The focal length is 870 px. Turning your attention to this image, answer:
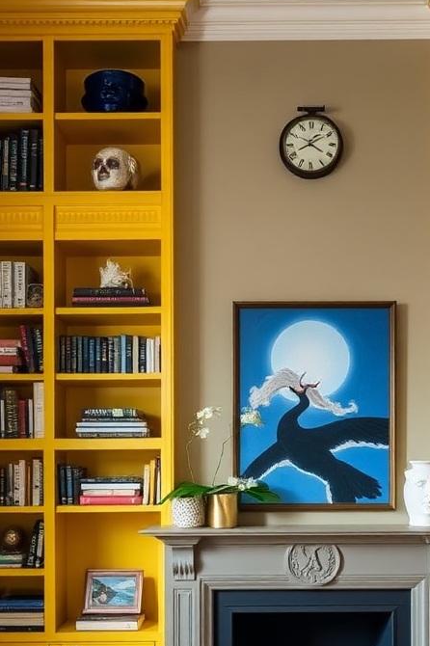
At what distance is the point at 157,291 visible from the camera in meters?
4.04

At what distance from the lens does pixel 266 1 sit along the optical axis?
13.0 feet

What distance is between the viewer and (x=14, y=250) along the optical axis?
403 centimetres

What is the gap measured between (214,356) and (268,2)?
152cm

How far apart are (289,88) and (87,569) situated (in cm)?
231

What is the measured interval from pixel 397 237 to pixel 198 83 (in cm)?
111

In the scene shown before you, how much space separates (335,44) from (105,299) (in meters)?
1.51

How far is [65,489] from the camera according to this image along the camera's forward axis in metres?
3.69

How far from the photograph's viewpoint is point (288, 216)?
12.9ft

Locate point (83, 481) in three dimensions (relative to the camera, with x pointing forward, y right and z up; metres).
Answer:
(3.71, -0.56, -0.68)

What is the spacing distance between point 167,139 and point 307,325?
0.98 meters

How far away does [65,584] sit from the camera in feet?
12.5

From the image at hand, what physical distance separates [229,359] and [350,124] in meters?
1.16

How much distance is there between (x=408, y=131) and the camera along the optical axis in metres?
3.92

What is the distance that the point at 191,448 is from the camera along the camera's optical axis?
3.80 metres

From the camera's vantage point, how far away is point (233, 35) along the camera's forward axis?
159 inches

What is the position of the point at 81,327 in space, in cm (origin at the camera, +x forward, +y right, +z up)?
(403, -60, -3)

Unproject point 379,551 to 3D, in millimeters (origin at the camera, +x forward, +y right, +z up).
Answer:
(3498, 686, -950)
